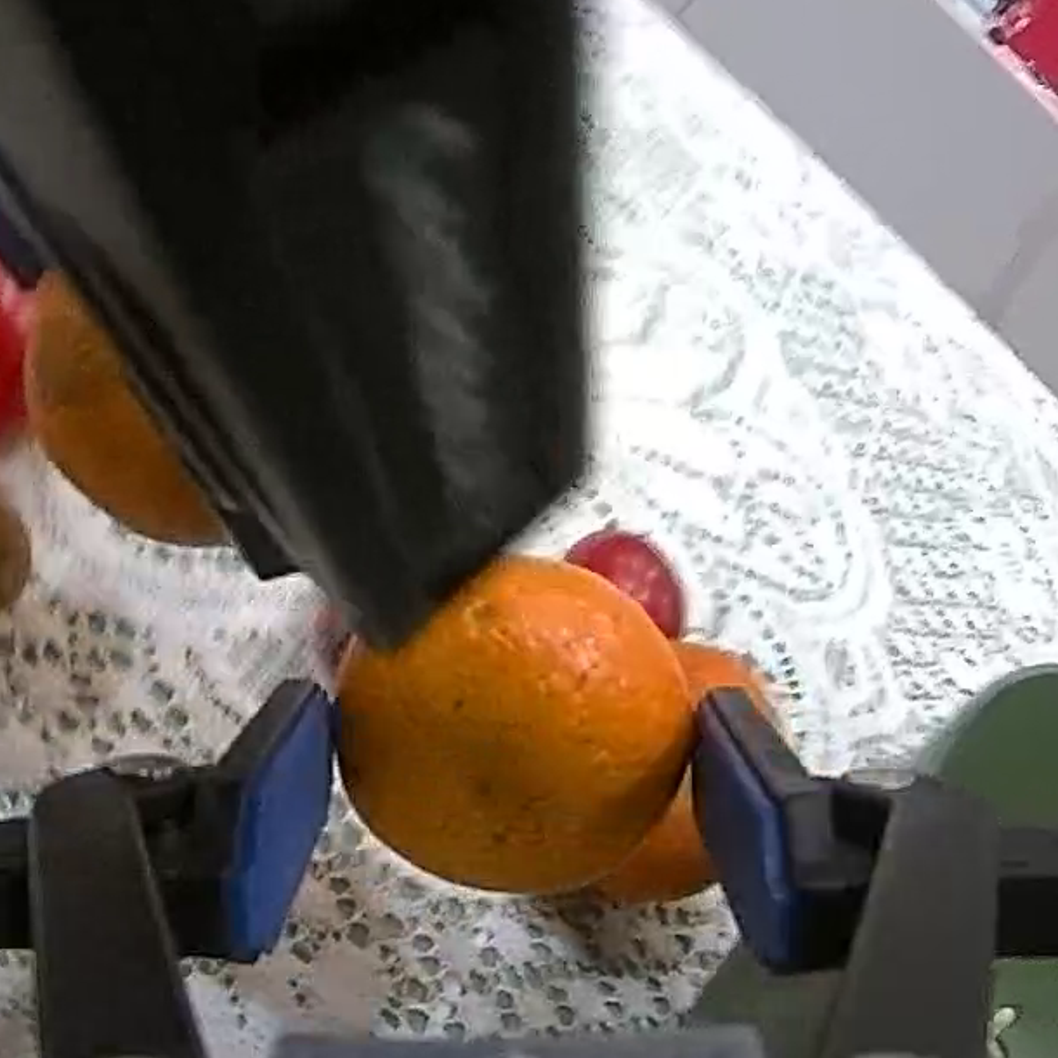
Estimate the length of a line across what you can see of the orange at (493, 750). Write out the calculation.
Real size ~ 4.1 cm
Endpoints: (369, 825), (670, 645)
Apparent size = sqrt((670 - 369)**2 + (825 - 645)**2) = 351 px
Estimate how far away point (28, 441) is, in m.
0.218
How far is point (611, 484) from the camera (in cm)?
31.2
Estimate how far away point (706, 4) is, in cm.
166.7
